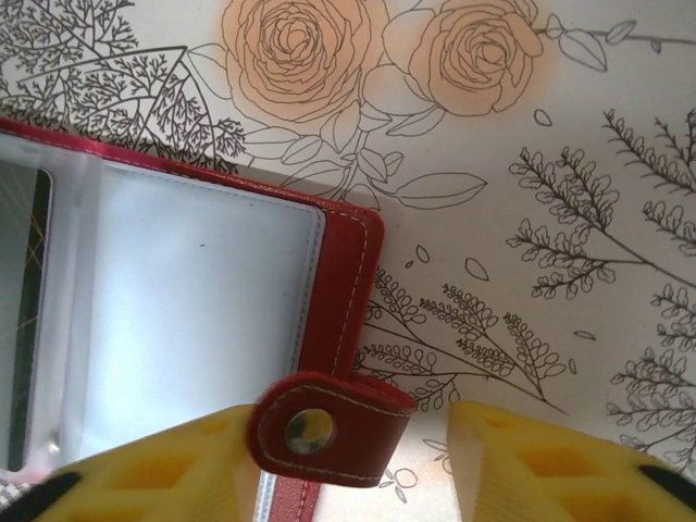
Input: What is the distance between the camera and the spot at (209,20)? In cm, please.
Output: 10.3
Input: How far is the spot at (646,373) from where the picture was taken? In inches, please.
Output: 3.8
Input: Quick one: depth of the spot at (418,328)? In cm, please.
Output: 10.5
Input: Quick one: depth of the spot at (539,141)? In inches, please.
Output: 3.7
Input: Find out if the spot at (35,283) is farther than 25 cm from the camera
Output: No.
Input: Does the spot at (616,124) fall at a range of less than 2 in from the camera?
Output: No.
